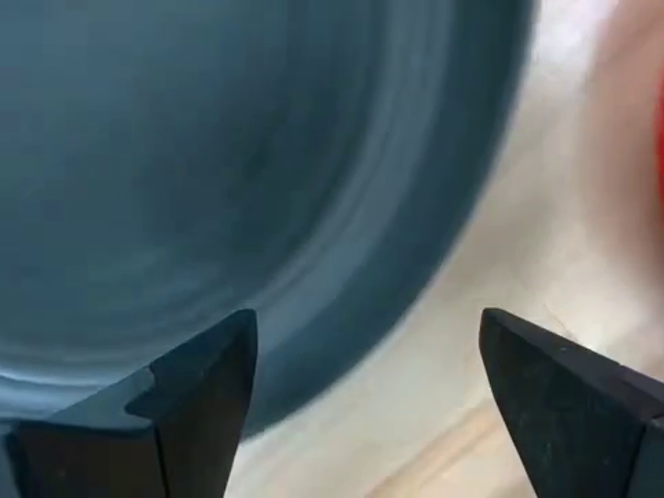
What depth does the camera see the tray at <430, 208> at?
136 millimeters or so.
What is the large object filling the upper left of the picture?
It is a dark blue-grey round dish, like a plate or shallow bowl.
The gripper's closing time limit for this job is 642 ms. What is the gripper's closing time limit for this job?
642 ms
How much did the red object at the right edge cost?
I can't tell its price from the photo.
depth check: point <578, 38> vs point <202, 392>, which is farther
It would be point <578, 38>.
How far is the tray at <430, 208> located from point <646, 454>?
It's about 88 millimeters.
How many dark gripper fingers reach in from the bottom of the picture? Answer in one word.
Two
